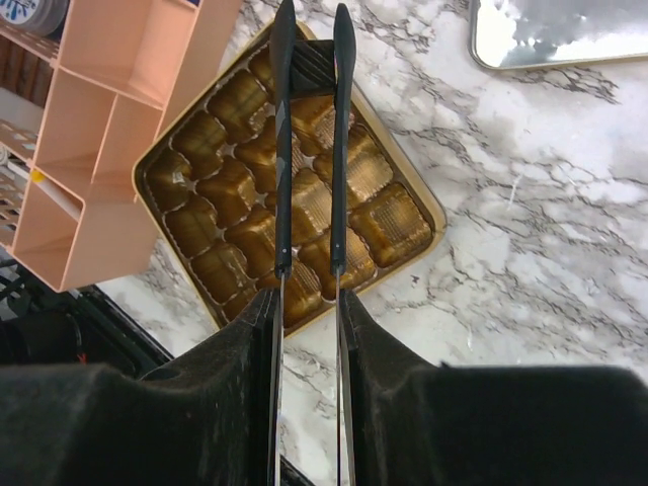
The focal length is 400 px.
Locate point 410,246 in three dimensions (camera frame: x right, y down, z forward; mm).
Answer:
(58, 0, 278)

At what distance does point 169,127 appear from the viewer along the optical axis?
0.963 ft

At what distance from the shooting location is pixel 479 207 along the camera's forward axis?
27.7cm

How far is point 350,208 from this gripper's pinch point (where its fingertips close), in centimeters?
13.5

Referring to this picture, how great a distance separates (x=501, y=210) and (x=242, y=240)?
7.84 inches

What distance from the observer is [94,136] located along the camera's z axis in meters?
0.340

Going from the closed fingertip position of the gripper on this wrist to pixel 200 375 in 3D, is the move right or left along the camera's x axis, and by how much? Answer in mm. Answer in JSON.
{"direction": "left", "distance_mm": 17}

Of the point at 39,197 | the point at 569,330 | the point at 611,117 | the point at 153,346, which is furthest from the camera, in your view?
the point at 153,346

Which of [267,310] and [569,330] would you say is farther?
[569,330]

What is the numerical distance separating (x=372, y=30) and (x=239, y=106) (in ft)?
0.370

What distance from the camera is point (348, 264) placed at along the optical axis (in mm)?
305

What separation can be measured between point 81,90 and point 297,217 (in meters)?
0.198

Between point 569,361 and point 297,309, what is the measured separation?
0.660 feet

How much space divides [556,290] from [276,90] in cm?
22.6

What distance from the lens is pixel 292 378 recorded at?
351 millimetres

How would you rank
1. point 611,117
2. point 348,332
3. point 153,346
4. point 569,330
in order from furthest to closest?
point 153,346 > point 569,330 > point 611,117 > point 348,332

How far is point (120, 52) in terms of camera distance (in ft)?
1.049

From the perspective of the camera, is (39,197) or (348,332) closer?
(348,332)

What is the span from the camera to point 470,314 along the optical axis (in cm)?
28.9

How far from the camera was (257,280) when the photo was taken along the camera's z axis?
1.005ft

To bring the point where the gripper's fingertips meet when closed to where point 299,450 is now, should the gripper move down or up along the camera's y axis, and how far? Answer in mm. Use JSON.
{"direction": "down", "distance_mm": 166}

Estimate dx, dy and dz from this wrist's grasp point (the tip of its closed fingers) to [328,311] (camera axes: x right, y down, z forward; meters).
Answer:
(0.007, 0.024, 0.117)

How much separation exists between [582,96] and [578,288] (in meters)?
0.123

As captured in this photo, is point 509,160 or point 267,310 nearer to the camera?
point 267,310

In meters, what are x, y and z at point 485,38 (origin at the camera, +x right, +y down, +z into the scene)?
(0.105, -0.137, 0.261)

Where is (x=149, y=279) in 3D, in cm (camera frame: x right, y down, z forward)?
(-17.9, 3.4, 39.7)

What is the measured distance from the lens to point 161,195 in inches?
12.75
